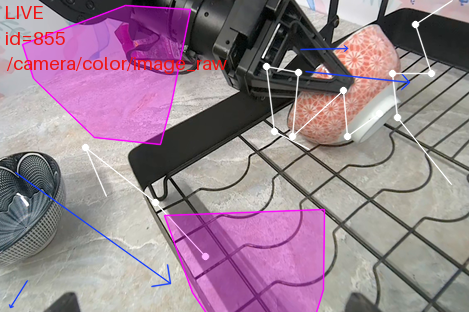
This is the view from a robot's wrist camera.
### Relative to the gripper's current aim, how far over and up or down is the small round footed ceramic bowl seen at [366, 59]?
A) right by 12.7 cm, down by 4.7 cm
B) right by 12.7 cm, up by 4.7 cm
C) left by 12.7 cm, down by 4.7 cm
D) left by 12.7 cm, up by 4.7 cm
B

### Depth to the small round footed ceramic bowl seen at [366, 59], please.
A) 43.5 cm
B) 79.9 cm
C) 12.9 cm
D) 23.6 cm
D

